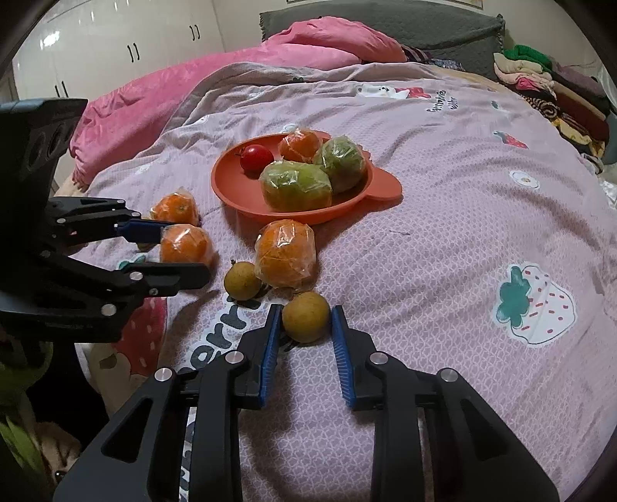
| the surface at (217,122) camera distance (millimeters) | 324 |
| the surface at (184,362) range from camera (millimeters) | 115 |
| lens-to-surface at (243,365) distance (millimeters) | 74 |
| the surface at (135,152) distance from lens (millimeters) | 357 |
